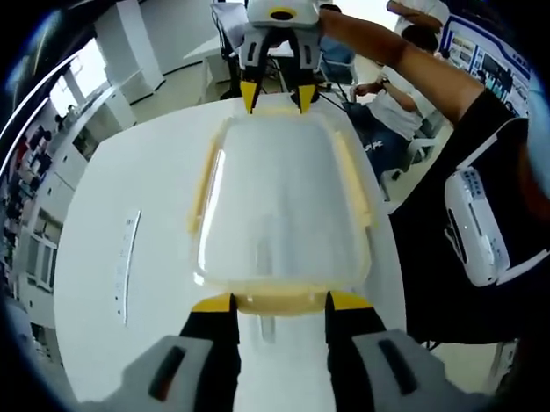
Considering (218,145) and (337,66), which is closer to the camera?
(218,145)

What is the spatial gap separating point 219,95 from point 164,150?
6.518ft

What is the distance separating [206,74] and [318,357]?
230.8cm

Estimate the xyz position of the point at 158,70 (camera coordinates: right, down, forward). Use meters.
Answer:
(-2.444, -2.814, 2.496)

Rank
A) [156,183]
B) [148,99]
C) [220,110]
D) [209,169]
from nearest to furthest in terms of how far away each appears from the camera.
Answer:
[209,169], [156,183], [220,110], [148,99]

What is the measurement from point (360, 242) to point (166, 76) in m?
5.017

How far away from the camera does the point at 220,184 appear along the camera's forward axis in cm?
16.3

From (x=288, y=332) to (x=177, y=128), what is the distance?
0.645 m

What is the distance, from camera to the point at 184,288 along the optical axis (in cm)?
28.7

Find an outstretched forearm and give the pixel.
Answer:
(388,50)

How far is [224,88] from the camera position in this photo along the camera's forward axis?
2084 mm

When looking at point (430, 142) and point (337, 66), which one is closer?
point (430, 142)

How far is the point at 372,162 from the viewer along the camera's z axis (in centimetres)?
72.8

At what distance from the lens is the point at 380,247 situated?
0.968 ft

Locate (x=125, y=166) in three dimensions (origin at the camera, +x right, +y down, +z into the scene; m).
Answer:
(-0.520, -0.137, 0.476)

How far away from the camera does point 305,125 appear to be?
201 mm

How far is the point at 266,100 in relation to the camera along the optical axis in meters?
0.551

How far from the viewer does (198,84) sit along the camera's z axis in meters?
2.286
